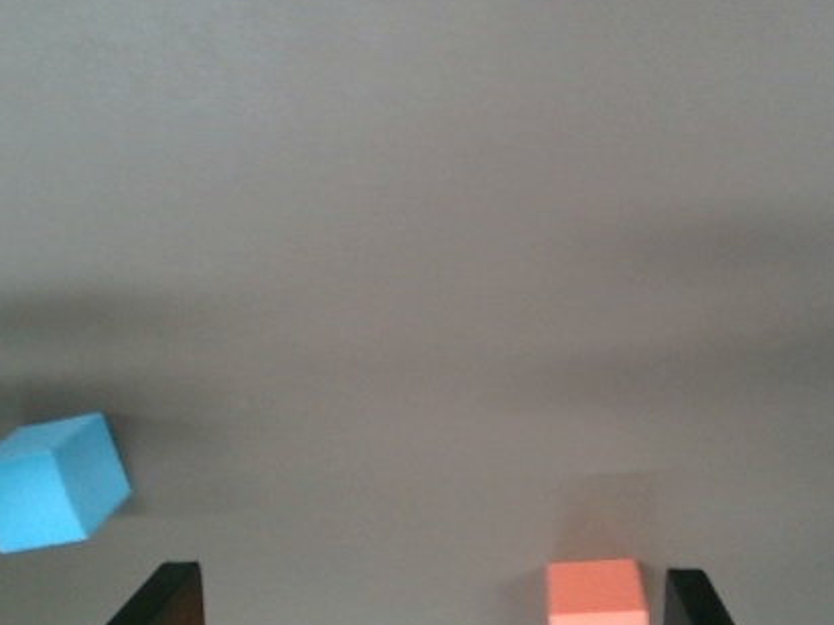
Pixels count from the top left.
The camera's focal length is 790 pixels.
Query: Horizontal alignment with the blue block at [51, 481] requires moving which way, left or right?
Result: left
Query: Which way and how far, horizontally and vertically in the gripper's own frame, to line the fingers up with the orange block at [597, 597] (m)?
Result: 0.082 to the right, then 0.174 down
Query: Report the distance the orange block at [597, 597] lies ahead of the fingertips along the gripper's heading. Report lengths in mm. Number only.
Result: 326
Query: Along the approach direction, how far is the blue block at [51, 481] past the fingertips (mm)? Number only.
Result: 307
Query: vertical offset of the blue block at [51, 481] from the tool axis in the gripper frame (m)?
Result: 0.089 down
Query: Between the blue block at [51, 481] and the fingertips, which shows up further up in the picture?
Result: the blue block at [51, 481]
